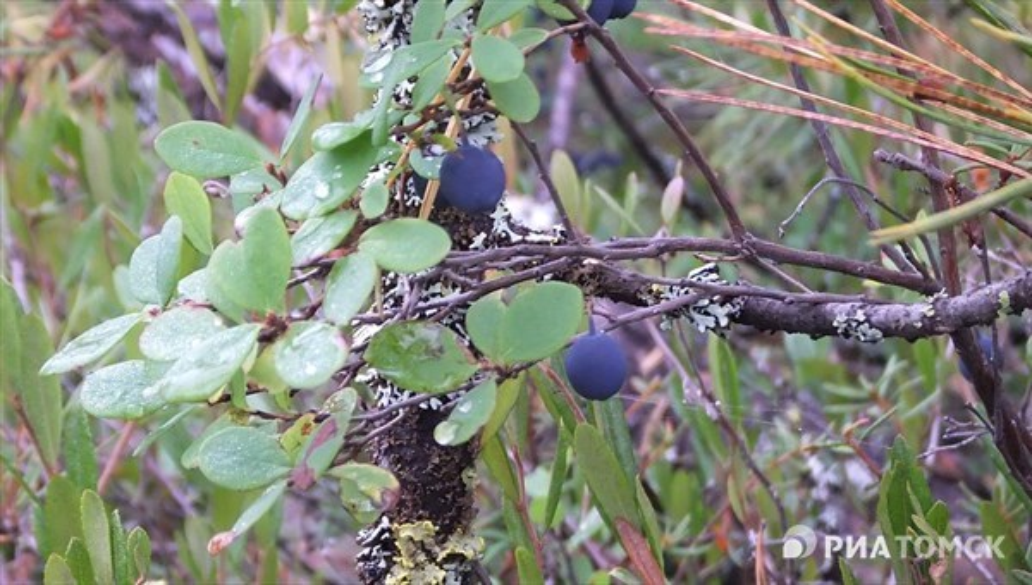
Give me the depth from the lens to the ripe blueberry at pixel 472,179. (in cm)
27.7
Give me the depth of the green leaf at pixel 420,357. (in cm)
26.9
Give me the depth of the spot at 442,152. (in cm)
28.5
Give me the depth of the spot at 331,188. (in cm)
26.6
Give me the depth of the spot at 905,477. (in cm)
32.6
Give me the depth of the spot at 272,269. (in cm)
25.7
